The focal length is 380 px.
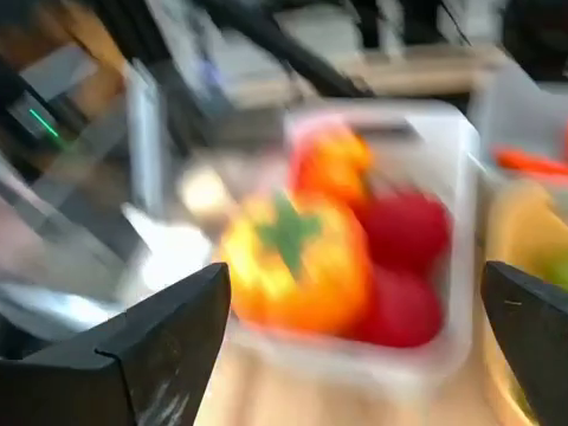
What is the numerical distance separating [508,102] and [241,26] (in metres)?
0.24

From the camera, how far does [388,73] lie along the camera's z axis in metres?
0.46

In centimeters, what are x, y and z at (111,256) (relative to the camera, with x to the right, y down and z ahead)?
(-16.0, 4.1, 37.5)

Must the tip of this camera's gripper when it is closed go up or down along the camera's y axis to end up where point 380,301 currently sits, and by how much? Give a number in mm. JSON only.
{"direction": "down", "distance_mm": 28}

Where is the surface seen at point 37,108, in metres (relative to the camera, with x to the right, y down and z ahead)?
(-0.297, -0.127, 0.495)

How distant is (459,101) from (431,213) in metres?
0.22

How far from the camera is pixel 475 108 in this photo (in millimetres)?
378

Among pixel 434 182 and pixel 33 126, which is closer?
pixel 434 182

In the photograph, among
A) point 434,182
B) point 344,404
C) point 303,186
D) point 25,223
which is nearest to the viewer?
point 344,404

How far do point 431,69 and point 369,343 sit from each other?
373mm

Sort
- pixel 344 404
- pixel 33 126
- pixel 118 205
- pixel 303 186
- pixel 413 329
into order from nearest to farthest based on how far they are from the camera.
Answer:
pixel 413 329 < pixel 344 404 < pixel 303 186 < pixel 118 205 < pixel 33 126

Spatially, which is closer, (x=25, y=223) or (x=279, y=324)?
(x=279, y=324)

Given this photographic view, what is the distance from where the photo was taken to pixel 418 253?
0.23 m

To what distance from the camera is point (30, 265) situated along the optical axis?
0.39 m

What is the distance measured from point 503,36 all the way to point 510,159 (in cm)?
10.6

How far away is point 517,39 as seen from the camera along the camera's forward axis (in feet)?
0.98

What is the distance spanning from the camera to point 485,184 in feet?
0.76

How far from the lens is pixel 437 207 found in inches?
9.55

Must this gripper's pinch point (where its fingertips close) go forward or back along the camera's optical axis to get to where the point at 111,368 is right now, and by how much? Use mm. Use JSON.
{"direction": "back", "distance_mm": 48}

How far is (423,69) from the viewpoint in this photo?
45.1 cm

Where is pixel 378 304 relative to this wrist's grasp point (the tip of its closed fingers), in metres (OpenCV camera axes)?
(0.028, 0.029, 0.091)

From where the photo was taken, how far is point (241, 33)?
1.009ft

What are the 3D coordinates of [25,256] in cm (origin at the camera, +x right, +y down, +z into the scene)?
(-25.5, 4.3, 40.5)

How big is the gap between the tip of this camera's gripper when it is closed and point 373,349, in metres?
0.10

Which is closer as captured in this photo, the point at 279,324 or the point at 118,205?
the point at 279,324

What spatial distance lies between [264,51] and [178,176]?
6.19 inches

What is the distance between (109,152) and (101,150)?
0.065 ft
